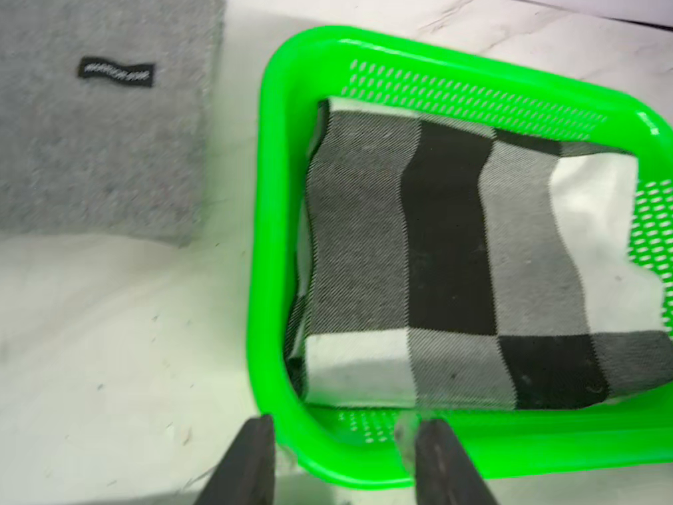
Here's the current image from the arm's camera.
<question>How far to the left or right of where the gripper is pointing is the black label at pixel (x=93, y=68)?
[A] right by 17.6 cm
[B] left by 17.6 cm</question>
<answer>[B]</answer>
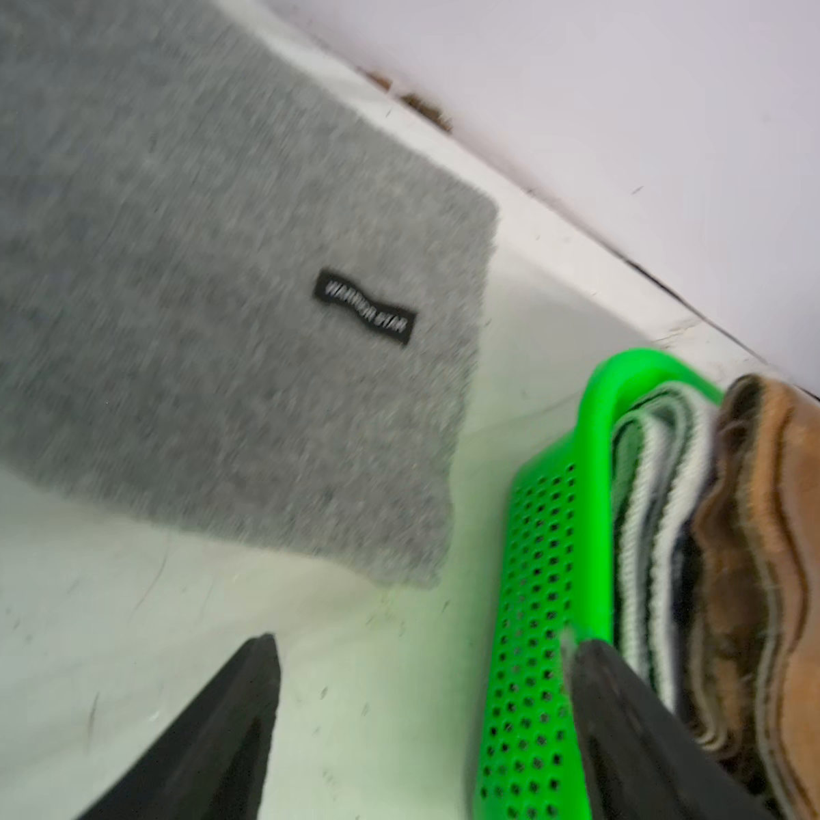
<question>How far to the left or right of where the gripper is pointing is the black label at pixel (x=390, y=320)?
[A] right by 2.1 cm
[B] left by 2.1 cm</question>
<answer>[B]</answer>
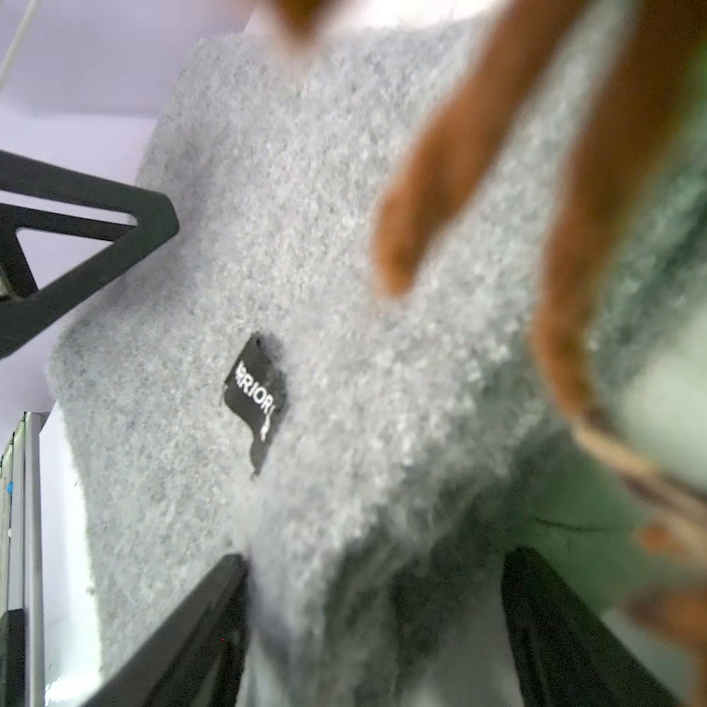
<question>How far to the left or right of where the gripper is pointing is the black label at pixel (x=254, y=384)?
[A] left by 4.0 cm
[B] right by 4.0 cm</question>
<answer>[A]</answer>
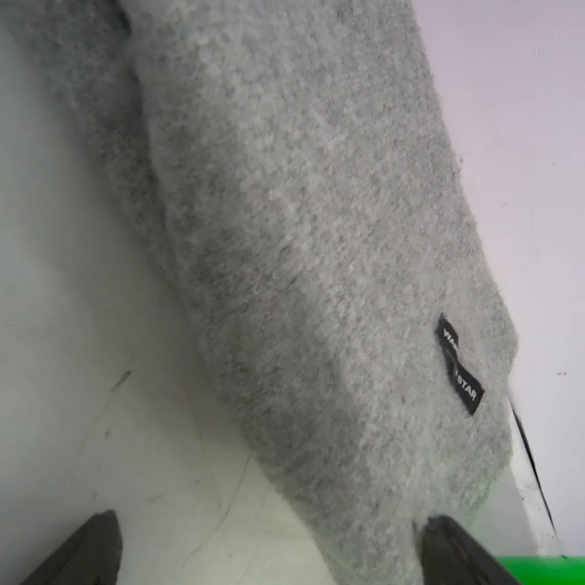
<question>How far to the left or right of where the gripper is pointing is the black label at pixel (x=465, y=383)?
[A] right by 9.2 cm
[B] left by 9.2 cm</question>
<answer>[A]</answer>
